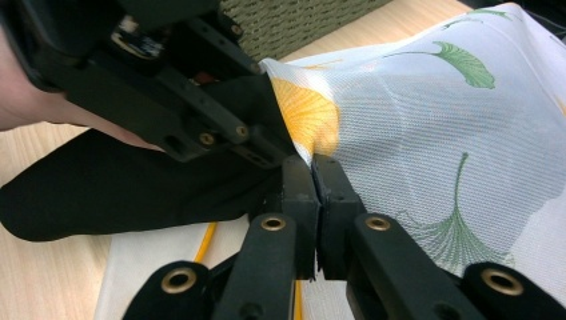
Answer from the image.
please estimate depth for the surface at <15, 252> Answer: about 8.8 inches
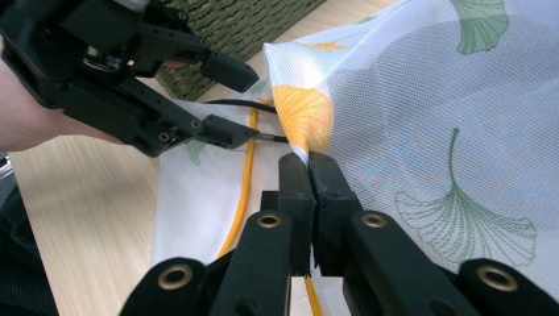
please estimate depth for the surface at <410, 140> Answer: about 8.2 inches
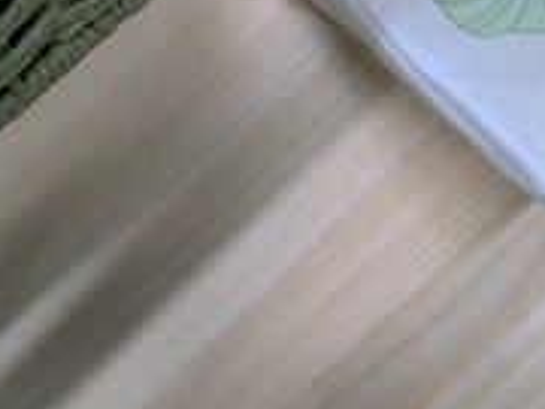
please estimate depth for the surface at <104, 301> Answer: about 5.6 inches
